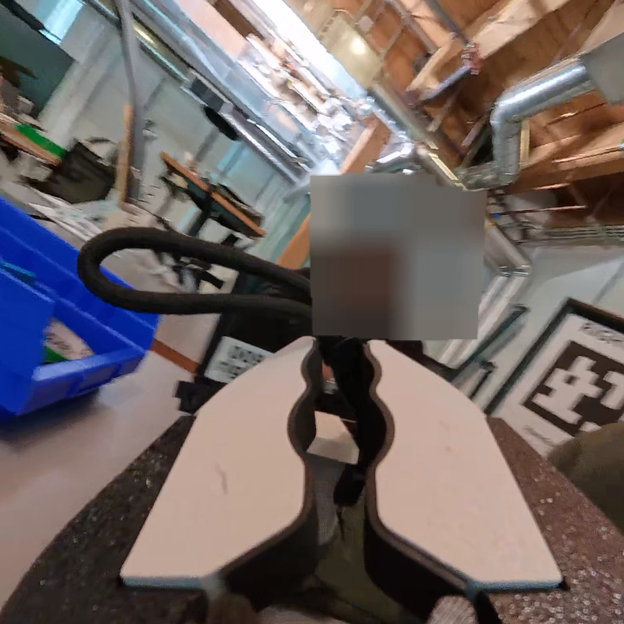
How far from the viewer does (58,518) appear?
0.250m

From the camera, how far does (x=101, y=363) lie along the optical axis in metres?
0.367

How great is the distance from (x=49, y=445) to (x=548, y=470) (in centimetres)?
34.1

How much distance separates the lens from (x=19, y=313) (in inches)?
10.71

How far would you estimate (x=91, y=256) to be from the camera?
11.3cm

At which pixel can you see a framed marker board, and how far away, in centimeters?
(590, 383), 69.4 centimeters

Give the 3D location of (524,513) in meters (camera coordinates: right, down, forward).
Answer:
(0.036, 0.035, 0.065)

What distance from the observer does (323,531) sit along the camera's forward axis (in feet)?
0.588

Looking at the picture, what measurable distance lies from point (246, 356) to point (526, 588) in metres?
0.239

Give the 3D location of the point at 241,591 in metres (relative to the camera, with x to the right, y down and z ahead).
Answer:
(-0.011, 0.043, 0.060)

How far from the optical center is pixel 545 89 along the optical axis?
2513 mm

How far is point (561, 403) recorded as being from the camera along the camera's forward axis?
0.709 m

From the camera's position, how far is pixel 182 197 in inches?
137.29
